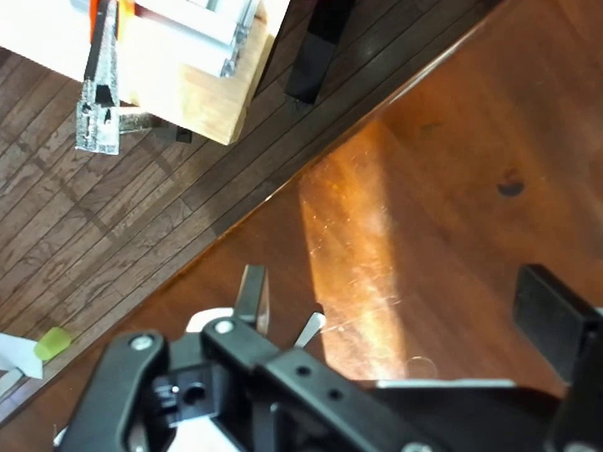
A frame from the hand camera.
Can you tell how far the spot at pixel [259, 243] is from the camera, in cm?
Roughly 41.9 centimetres.
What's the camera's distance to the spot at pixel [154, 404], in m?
Looks like 0.095 metres.
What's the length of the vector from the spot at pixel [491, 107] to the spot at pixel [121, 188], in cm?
Best guess: 113.4 centimetres.
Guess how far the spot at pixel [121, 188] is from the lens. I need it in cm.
128.5 centimetres, roughly.
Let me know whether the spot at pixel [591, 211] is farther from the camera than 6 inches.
Yes
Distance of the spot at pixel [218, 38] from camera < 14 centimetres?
No
